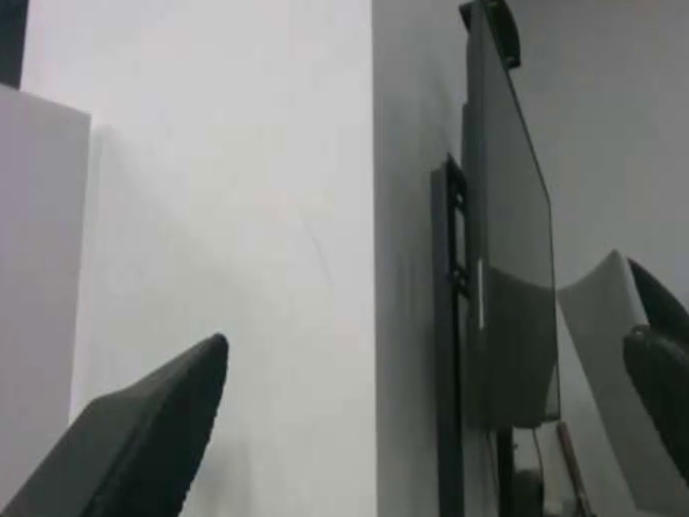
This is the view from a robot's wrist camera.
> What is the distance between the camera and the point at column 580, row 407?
291 cm
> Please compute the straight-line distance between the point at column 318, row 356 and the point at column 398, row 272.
20 cm
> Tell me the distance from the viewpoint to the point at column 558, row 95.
331 cm
